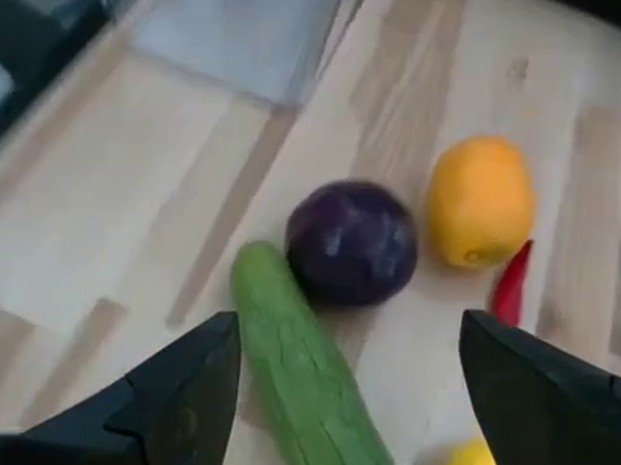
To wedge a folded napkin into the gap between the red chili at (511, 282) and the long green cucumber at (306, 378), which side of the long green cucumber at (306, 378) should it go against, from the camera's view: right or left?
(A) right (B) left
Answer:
(A)
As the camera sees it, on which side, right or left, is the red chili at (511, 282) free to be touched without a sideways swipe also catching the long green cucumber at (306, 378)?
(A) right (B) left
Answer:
(A)
